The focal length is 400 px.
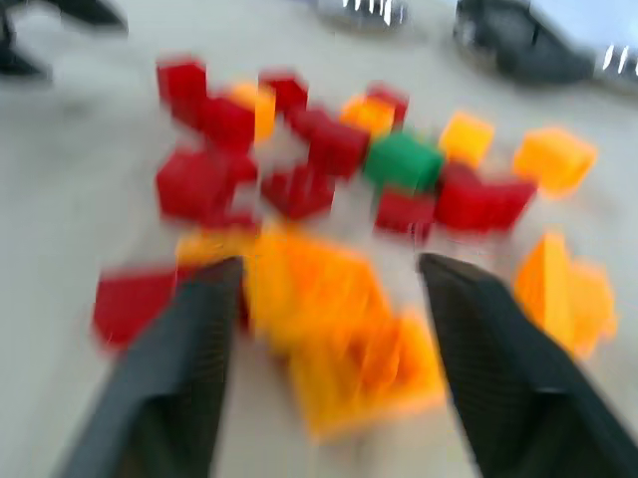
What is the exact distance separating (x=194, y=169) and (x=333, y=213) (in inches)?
3.28

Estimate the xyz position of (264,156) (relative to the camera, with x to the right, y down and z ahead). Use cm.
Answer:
(-3.3, -5.4, 26.5)

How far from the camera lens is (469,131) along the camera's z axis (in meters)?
0.281

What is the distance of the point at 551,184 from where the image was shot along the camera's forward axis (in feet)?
0.906

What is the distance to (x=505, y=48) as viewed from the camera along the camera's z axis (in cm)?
40.8

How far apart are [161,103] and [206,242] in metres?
0.176

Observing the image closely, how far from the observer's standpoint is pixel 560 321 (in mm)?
164

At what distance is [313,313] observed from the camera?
13.9 centimetres

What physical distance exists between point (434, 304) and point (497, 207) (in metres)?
0.153

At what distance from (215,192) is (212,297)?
0.135 meters

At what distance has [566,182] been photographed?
0.898 feet

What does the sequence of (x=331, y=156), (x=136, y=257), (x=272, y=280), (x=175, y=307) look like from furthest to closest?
(x=331, y=156), (x=136, y=257), (x=272, y=280), (x=175, y=307)

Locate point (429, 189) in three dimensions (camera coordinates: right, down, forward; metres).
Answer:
(0.072, -0.029, 0.247)

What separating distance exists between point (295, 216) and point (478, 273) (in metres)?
0.140

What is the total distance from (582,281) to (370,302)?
4.00 inches

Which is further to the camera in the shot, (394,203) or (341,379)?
(394,203)

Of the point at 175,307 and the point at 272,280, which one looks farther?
the point at 272,280

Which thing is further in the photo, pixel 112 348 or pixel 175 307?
pixel 112 348

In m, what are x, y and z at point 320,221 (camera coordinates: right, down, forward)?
(0.004, -0.009, 0.231)

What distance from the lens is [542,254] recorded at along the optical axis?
0.191m

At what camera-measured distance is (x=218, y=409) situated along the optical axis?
3.12 inches

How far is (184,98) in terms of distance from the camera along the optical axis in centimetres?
27.4

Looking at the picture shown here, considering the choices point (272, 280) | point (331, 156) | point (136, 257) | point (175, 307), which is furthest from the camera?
point (331, 156)
